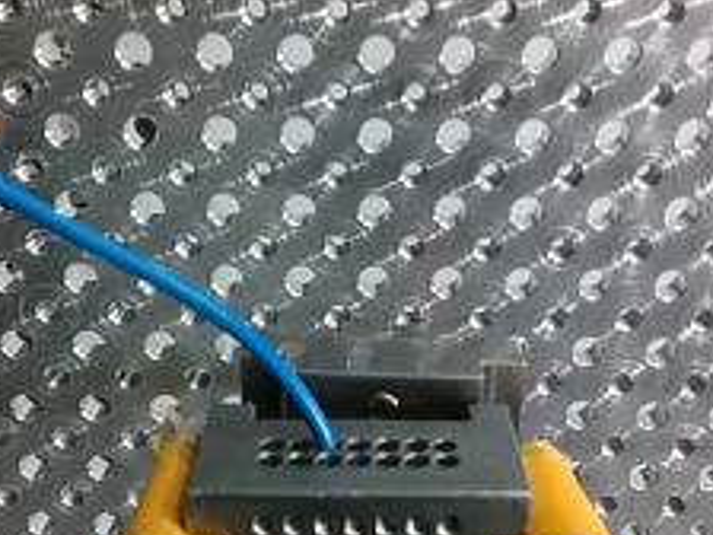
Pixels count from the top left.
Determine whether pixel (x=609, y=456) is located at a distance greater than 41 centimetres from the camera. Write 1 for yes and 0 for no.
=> 0
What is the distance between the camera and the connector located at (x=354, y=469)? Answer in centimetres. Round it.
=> The depth is 13 centimetres.
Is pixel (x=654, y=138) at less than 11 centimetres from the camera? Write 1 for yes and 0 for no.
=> 0
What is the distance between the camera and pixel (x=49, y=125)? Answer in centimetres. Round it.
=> I'd say 25 centimetres.
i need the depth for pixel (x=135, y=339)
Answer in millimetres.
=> It's about 267 millimetres away.
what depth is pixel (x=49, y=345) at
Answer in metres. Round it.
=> Looks like 0.27 metres.
